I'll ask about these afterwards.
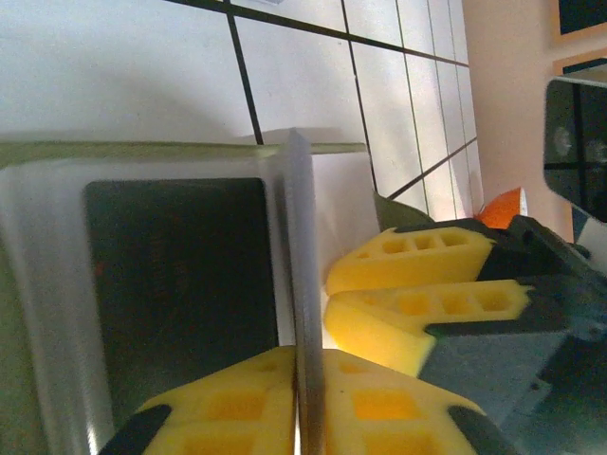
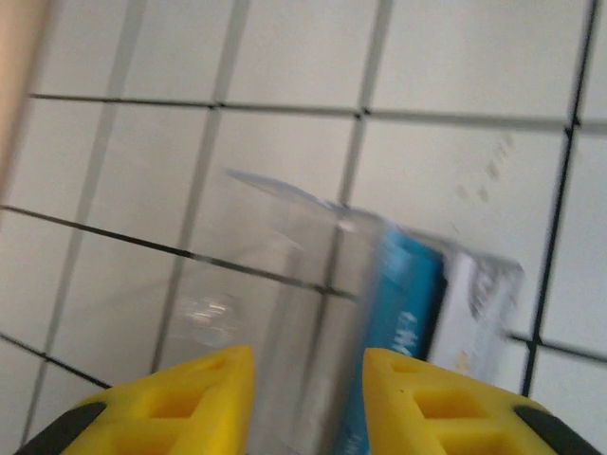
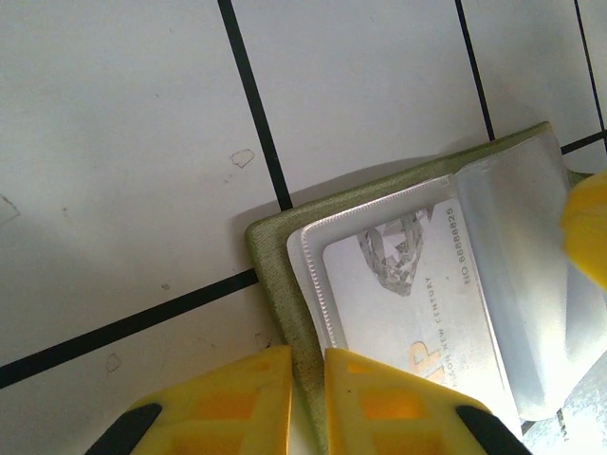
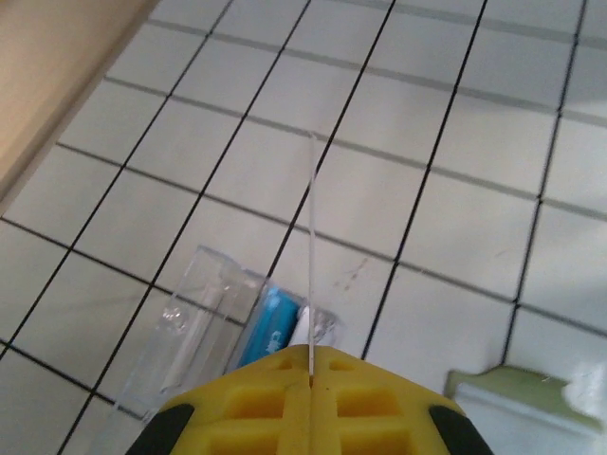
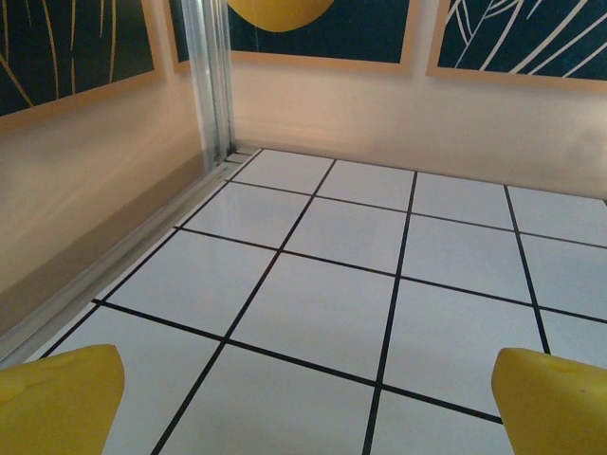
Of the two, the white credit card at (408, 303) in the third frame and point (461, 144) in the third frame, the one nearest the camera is the white credit card at (408, 303) in the third frame.
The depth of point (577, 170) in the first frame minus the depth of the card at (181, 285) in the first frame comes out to 2.2cm.
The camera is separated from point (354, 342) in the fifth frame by 24.2cm.
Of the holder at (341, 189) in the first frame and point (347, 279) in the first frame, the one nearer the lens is point (347, 279) in the first frame.
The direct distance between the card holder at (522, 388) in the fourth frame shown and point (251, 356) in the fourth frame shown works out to 20.2cm.
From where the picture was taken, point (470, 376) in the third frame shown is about 12.0cm away.
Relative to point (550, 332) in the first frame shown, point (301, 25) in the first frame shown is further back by 7.1cm.
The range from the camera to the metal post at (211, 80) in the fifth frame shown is 48.5cm.
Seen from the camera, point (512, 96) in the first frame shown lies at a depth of 54.6cm.
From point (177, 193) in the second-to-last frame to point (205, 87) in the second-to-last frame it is 13.6cm.
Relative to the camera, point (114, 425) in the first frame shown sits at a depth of 8.5cm.
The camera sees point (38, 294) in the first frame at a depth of 7.6cm.
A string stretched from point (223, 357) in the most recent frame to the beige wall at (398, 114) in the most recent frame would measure 35.7cm.
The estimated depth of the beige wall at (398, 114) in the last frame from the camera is 45.7cm.
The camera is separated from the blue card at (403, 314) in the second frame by 13.0cm.
